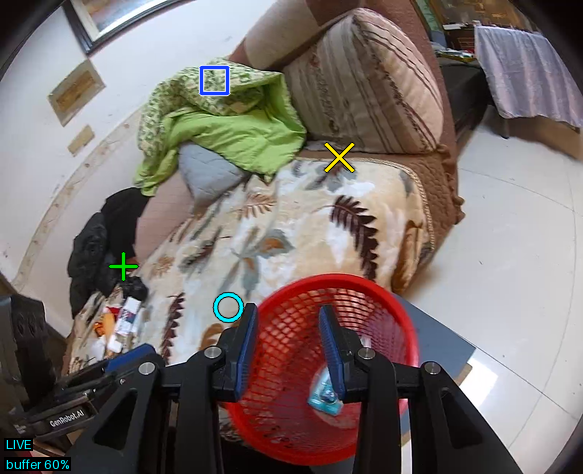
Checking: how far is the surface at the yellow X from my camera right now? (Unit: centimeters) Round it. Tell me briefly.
Looks like 50 centimetres.
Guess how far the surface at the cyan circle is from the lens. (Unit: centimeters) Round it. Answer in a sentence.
It's about 33 centimetres away.
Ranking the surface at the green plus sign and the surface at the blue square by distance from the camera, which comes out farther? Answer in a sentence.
The surface at the green plus sign is further.
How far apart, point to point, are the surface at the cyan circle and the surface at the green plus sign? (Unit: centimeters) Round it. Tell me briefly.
Approximately 78 centimetres.
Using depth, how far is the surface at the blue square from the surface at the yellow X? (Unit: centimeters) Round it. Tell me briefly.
Roughly 66 centimetres.
